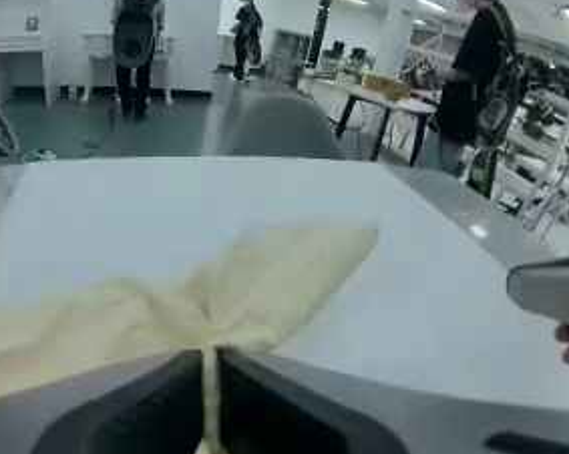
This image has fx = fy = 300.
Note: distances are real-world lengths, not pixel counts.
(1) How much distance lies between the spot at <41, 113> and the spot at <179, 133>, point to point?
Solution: 1.47 m
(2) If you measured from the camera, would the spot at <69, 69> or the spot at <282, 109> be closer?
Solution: the spot at <282, 109>
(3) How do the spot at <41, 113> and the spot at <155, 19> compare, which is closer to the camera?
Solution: the spot at <155, 19>
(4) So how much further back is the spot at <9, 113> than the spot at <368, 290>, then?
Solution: 1.71 m
